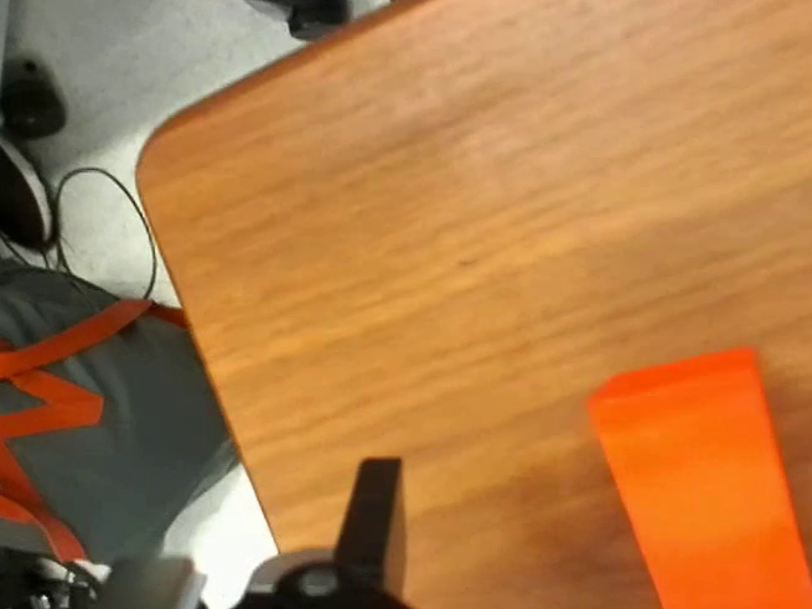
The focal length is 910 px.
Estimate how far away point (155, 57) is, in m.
1.145
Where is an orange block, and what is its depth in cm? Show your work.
Position in the image: (679, 414)
Edge pixels: (631, 522), (787, 483)
Size in pixels = √((787 − 631)² + (522 − 483)²) = 161 px
Actual size ≈ 3.0 cm
Distance = focal length × actual size ÷ size in pixels = 910 × 3.0 ÷ 161 = 17.0 cm
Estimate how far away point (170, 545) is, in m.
1.189
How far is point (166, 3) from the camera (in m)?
1.121
